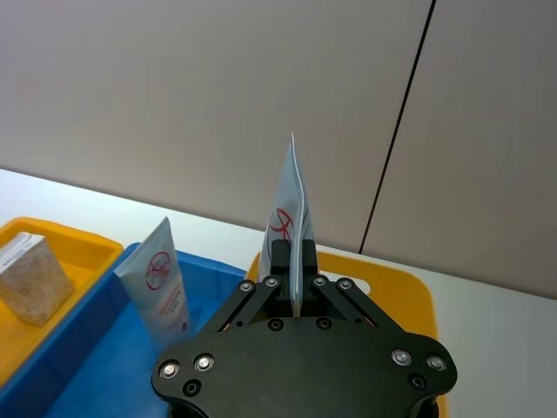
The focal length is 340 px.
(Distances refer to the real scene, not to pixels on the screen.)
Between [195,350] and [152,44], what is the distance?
1.388 feet

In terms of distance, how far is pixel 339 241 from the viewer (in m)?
0.556

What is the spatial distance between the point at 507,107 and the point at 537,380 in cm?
33.0

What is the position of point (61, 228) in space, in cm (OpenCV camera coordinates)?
(-29.7, 2.9, 46.0)

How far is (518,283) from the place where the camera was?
1.671 feet

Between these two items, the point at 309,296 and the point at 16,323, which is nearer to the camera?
the point at 309,296

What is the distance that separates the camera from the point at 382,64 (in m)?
0.367

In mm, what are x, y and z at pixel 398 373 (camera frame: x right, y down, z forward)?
(35, 49, 100)

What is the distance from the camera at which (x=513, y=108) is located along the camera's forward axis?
1.176ft

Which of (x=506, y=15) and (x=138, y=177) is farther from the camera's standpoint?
(x=138, y=177)

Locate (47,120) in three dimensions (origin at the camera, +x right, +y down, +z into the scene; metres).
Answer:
(-0.385, -0.144, 0.561)

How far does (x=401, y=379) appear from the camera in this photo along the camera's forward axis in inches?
3.88

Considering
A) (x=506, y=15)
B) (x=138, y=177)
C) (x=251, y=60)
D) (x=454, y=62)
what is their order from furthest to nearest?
1. (x=138, y=177)
2. (x=251, y=60)
3. (x=454, y=62)
4. (x=506, y=15)

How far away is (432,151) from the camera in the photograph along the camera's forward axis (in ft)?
1.354

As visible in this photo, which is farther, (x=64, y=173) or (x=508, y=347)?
(x=64, y=173)

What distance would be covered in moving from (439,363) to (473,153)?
14.31 inches

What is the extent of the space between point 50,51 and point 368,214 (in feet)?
1.662

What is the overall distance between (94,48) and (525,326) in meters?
0.698

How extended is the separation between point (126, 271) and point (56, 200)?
423 millimetres

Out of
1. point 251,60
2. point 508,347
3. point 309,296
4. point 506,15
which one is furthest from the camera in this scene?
point 508,347

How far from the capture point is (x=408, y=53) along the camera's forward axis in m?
0.352

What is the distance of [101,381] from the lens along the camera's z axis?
1.245 feet

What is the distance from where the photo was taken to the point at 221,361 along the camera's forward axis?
0.350ft
